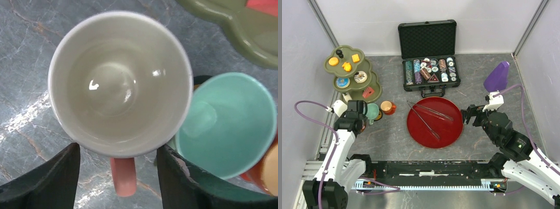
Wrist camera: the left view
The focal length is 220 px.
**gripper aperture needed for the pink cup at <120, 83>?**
Something like 8.2 centimetres.

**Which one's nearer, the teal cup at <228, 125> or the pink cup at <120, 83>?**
the pink cup

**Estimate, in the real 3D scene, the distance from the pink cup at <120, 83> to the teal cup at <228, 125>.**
Approximately 13.7 centimetres.

